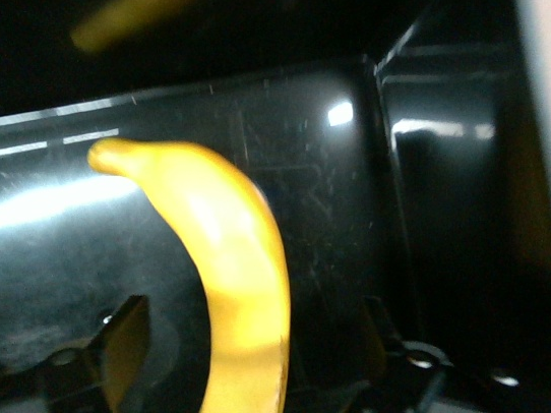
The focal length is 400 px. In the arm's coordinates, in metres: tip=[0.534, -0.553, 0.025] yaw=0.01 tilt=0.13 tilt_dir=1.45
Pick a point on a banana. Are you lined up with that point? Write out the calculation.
Banana: at (255, 333)
Where the gripper would land: (254, 322)
Gap right in the image ≈ 0.002 m
Gap up in the image ≈ 0.001 m
Image right, in the arm's axes = (cos(yaw), sin(yaw)) = (cos(0.01), sin(0.01)) = (1.000, 0.010)
Image up, in the arm's axes = (-sin(yaw), cos(yaw)) = (-0.010, 1.000)
Move = gap right · image right + gap up · image up = 0.002 · (1.000, 0.010) + 0.001 · (-0.010, 1.000) = (0.002, 0.001) m
Goal = tip + move = (0.534, -0.553) + (0.002, 0.001) = (0.536, -0.552) m
Distance to move = √(0.002² + 0.001²) = 0.002 m
Lined up (within 0.02 m)? 0.002 < 0.02, so yes
